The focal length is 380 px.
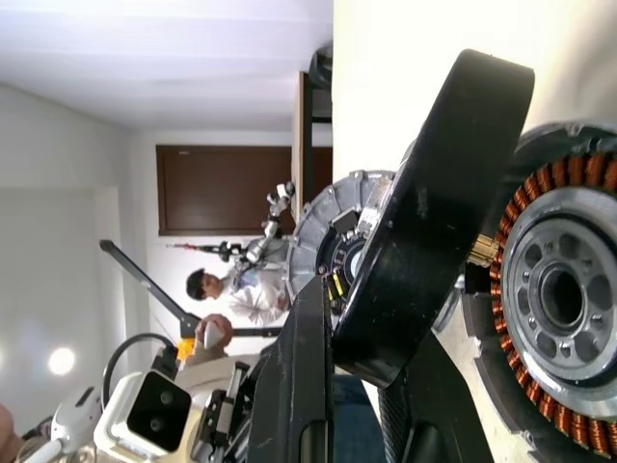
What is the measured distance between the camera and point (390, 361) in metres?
0.067

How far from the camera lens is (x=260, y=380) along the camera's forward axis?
6.9cm

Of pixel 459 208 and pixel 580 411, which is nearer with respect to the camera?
pixel 459 208

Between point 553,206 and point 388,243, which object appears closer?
point 388,243

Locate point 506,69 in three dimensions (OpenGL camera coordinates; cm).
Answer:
(3.6, 2.9, -6.9)

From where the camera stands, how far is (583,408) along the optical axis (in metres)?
0.104

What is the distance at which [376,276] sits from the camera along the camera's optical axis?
6.3cm

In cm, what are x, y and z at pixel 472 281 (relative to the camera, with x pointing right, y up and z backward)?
(6.7, -2.1, -15.3)

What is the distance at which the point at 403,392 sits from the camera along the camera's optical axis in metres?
0.065

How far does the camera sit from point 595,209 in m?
0.101

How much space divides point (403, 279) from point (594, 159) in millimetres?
78

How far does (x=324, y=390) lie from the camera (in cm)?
6.2

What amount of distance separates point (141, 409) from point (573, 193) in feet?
0.764

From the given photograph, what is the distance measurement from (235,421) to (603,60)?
0.805ft

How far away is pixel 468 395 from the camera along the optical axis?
65 mm

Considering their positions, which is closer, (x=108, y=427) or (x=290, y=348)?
(x=290, y=348)

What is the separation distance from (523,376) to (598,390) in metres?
0.030

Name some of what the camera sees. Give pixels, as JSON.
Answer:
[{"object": "person", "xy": [242, 290]}]
